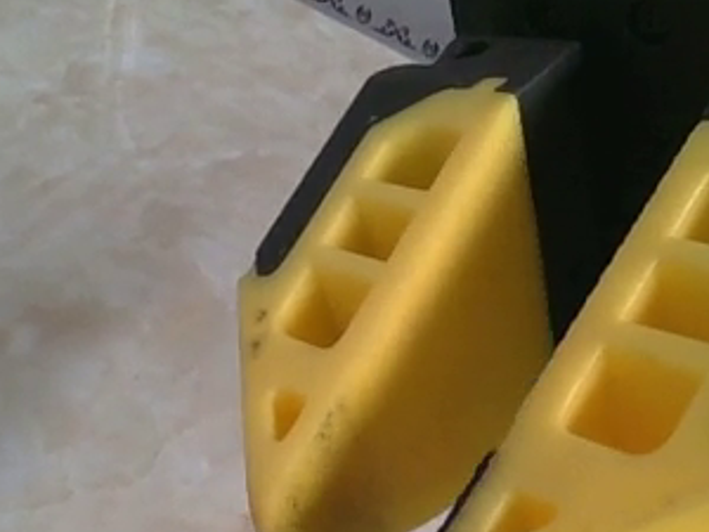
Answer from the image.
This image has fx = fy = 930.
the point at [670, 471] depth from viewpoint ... 80 mm
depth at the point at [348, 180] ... 124 mm
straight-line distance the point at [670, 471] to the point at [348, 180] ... 60 mm
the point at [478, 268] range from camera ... 117 mm
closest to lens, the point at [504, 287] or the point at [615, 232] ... the point at [504, 287]
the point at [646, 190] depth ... 135 mm
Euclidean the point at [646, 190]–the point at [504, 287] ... 29 mm
